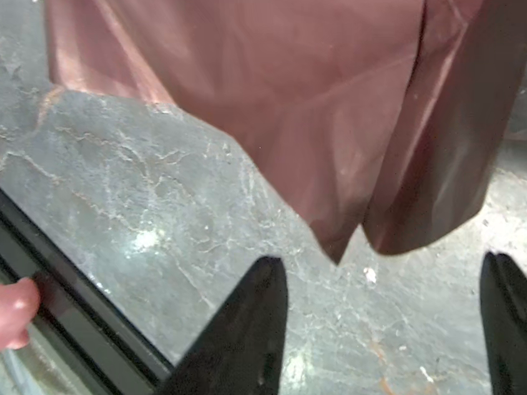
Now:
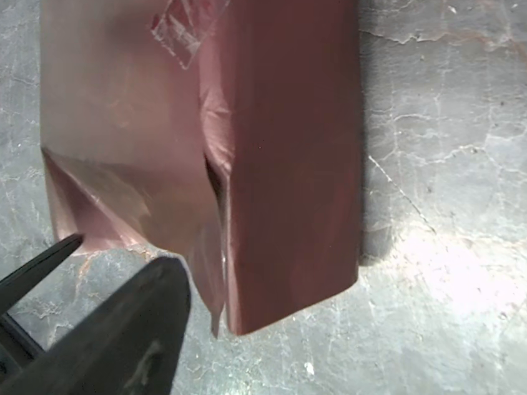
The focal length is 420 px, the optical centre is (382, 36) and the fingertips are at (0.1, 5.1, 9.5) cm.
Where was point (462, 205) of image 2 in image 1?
out of view
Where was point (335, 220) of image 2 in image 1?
[495, 119]
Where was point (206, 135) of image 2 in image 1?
out of view
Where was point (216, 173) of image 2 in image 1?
[430, 13]
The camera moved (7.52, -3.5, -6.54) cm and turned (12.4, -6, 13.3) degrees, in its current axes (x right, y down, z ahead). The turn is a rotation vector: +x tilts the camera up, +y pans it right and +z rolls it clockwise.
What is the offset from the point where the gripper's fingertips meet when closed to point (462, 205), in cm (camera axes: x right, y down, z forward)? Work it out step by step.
Same point in image 1: out of view, so can't triangulate
Estimated depth ≈ 17.6 cm
Right of the camera ≈ 3.4 cm
Down from the camera ≈ 6.6 cm
From the fingertips = (right, down, depth) − fingertips = (3.4, 6.6, 17.6) − (0.1, 5.1, 9.5) = (3.3, 1.5, 8.1) cm
Is that point where the fingertips would close? no
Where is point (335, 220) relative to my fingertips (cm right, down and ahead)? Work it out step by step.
Same point in image 1: (495, 119)
Lens distortion: small
With the camera's turn undone = (495, 119) rotated by (-12.4, 6, -13.3) degrees = (582, 186)
Shift in x = 582 − 335 = 247 px
Pixels from centre = 582 − 382 = 200 px
Depth = (focal length × move right − pixels from centre × move ahead) ÷ shift = (420 × 7.52 − 200 × (-6.54)) ÷ 247 = (3158.4 − (-1308)) ÷ 247 = 4466.4 ÷ 247 = 18.1 cm
Right of the camera ≈ -2.0 cm
Down from the camera ≈ 7.4 cm
From the fingertips = (right, down, depth) − fingertips = (-2.0, 7.4, 18.1) − (0.1, 5.1, 9.5) = (-2.1, 2.3, 8.6) cm
Is that point where the fingertips would close? no
